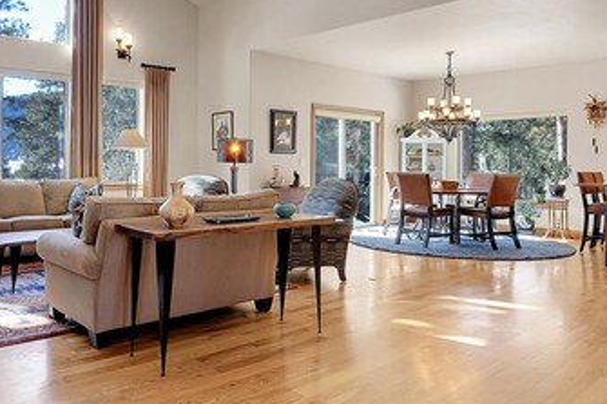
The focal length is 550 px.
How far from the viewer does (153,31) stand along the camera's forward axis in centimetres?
796

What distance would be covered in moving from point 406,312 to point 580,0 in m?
3.93

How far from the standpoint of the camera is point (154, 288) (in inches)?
131

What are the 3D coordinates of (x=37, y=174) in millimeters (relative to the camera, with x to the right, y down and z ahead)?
(-3577, -360, 6845)

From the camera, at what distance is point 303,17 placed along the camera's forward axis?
706 cm

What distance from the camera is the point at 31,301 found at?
401cm

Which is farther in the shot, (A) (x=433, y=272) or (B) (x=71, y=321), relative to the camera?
(A) (x=433, y=272)

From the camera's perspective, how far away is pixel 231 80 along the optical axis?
8.11 m

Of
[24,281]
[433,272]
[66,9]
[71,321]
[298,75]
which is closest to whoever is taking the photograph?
[71,321]

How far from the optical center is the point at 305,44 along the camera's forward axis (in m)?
7.62

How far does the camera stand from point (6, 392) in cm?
246

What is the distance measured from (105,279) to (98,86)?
4.90m

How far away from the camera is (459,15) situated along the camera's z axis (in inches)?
251

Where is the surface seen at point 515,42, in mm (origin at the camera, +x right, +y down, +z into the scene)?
(2788, -2173, 7826)

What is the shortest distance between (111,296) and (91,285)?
134 millimetres

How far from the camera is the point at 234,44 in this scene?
8030 mm

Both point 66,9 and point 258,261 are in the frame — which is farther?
point 66,9

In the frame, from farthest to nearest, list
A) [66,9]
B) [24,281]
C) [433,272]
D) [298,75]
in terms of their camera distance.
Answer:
[298,75] > [66,9] > [433,272] > [24,281]

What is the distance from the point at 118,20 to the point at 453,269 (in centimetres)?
558

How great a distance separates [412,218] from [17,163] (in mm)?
5348

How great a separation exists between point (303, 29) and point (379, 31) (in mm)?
952

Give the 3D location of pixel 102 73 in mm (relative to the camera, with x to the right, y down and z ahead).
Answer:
(-2853, -1824, 7293)

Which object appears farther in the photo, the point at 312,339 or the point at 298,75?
the point at 298,75
